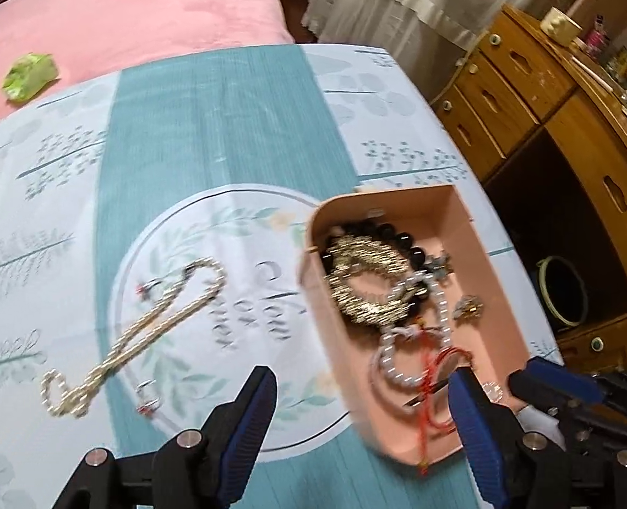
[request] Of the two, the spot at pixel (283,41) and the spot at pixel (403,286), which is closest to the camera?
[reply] spot at pixel (403,286)
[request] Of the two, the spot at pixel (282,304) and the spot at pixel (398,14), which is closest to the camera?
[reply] spot at pixel (282,304)
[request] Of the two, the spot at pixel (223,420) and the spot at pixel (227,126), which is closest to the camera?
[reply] spot at pixel (223,420)
